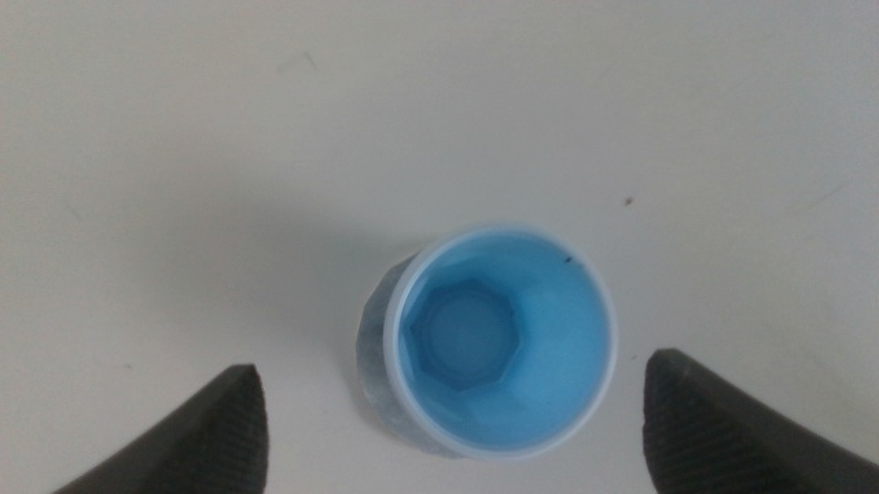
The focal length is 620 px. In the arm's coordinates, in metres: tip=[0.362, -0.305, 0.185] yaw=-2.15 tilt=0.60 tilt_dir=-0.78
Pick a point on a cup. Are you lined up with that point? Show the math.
Cup: pixel (486, 335)
Spot straight below the gripper: (415, 388)
Error right in the picture ≈ 0.030 m
Error up in the picture ≈ 0.020 m
Picture right, in the arm's axes = (cos(yaw), sin(yaw)) = (cos(-2.15), sin(-2.15)) = (-0.547, -0.837)
Picture up, in the arm's axes = (-sin(yaw), cos(yaw)) = (0.837, -0.547)
Move = error right * picture right + error up * picture up = 0.030 * (-0.547, -0.837) + 0.020 * (0.837, -0.547) = (0.000, -0.036) m
Goal = tip + move = (0.362, -0.305) + (0.000, -0.036) = (0.362, -0.341) m
Length of the move = sqrt(0.000^2 + (-0.036)^2) = 0.036 m
Lined up (within 0.02 m)? 0.036 >= 0.02, so no
